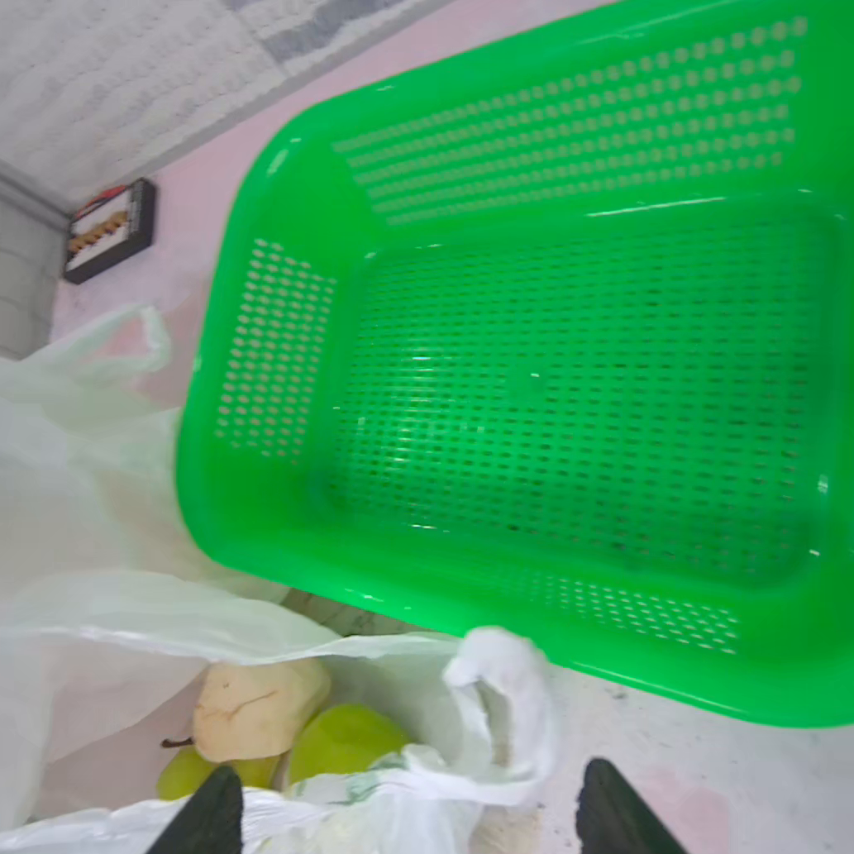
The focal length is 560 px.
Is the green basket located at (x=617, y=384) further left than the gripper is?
Nope.
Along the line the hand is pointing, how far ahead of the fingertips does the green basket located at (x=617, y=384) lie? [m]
0.236 m.
